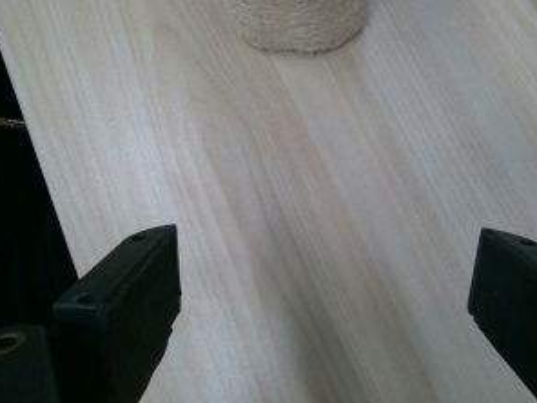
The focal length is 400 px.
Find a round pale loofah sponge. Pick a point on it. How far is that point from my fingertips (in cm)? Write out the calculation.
Where the fingertips would meet: pixel (316, 248), depth ≈ 11.2 cm
Round pale loofah sponge: pixel (307, 26), depth ≈ 15.3 cm
Forward = object depth − fingertip depth = 15.3 − 11.2 = 4.1 cm
Right of the fingertips ≈ 0.0 cm
Down from the fingertips ≈ -8.4 cm
Straight-line distance = √(forward² + right² + down²) = √(4.1² + 0.0² + (-8.4)²) = 9.3 cm
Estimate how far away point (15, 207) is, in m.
0.272
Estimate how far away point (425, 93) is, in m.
0.150
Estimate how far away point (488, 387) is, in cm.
13.5
